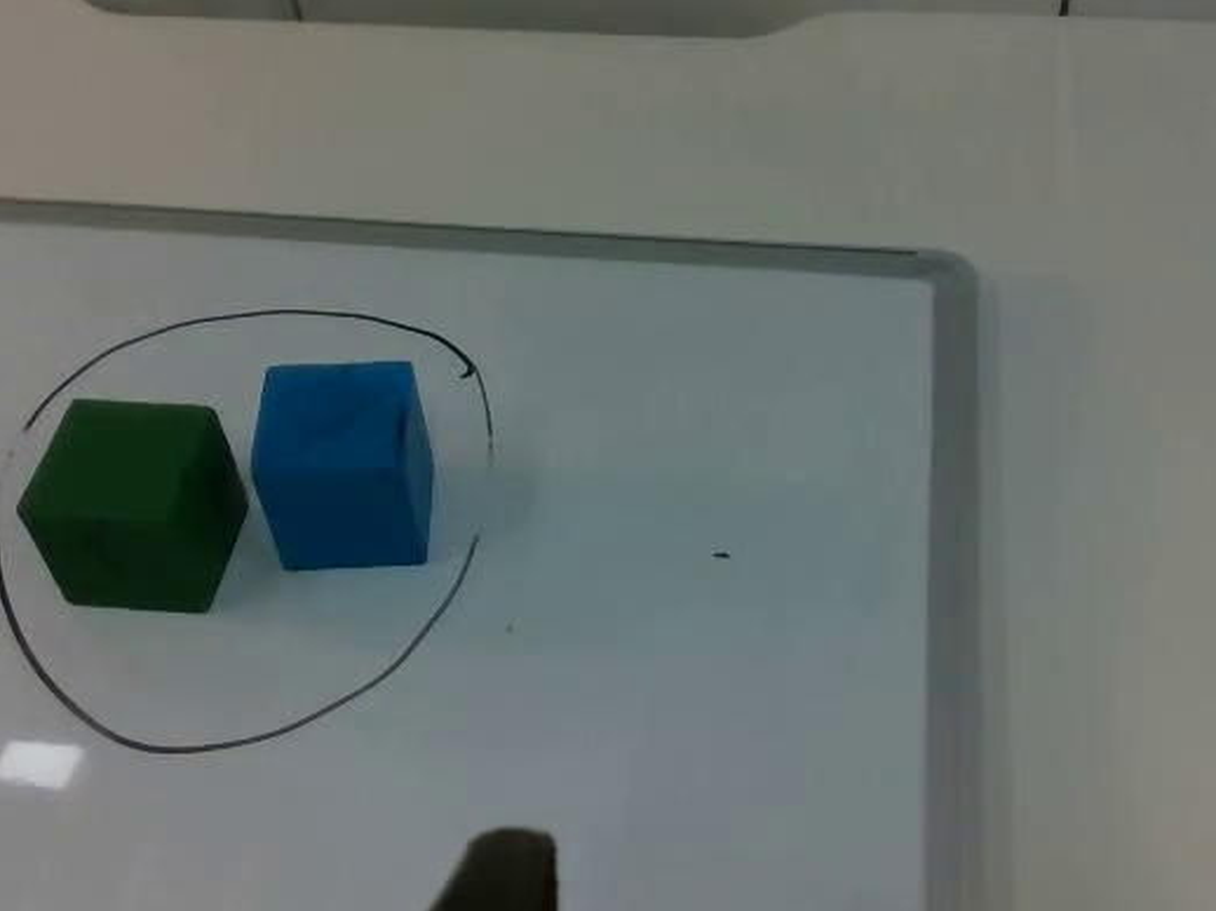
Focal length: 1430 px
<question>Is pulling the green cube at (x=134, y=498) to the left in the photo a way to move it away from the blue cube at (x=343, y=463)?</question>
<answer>yes</answer>
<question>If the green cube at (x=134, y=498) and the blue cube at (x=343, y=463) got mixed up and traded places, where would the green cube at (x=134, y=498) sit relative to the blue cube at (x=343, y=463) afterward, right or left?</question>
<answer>right</answer>
